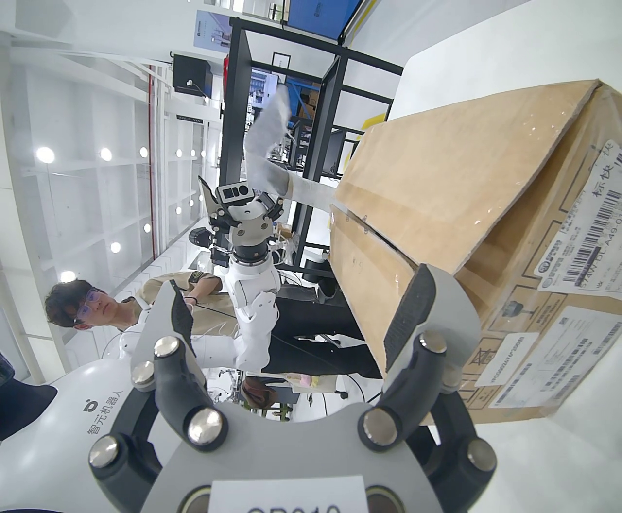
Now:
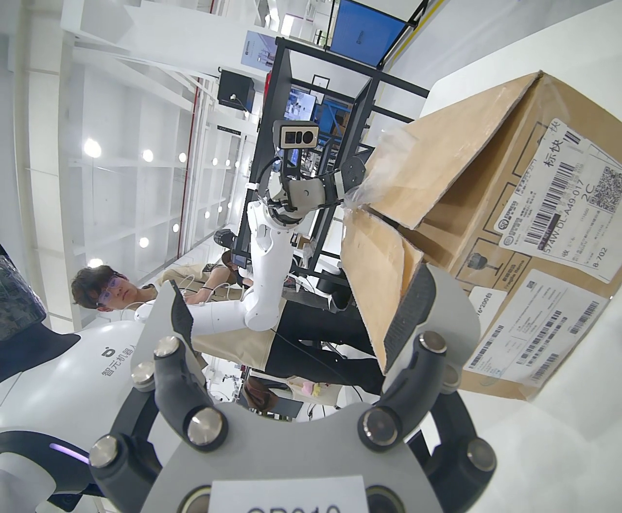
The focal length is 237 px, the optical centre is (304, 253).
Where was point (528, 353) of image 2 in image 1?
[552, 380]
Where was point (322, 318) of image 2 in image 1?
[313, 313]
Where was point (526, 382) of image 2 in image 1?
[547, 403]
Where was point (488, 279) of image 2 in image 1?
[522, 324]
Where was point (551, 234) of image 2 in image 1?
[589, 268]
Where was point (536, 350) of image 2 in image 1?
[560, 376]
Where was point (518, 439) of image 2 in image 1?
[536, 452]
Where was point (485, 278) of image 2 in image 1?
[519, 323]
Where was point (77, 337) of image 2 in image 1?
[54, 390]
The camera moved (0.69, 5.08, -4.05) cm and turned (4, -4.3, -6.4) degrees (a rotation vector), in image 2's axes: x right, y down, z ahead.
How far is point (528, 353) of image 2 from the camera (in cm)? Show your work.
In image 1: (552, 380)
Lens distortion: too large to triangulate
Depth by eye ≈ 19.1 cm
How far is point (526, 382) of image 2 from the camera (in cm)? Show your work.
In image 1: (547, 403)
Lens distortion: too large to triangulate
Depth by eye ≈ 20.3 cm
